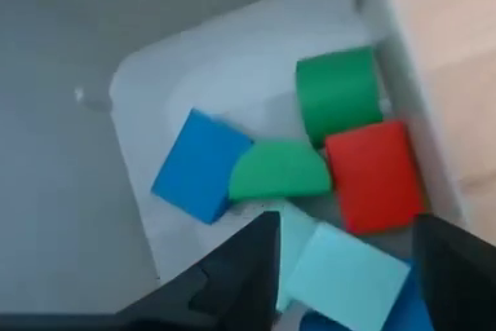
For a 1 centimetre opening, is the red cube at (x=373, y=175) narrow enough? Reply YES or NO.
NO

What's the 3D distance the grey tray at (x=32, y=123) to the blue cube at (x=198, y=166)?
roughly 6.1 centimetres

How far does the camera sit from the blue cube at (x=198, y=166)?
It's 16.6 centimetres away.

Range to the red cube at (x=373, y=175)?
15.0 centimetres, roughly.

Estimate depth: the light teal block.
I'd estimate 14.3 centimetres.

